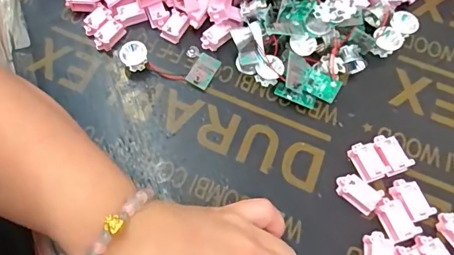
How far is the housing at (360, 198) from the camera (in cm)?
30.9
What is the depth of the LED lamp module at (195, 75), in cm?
36.5
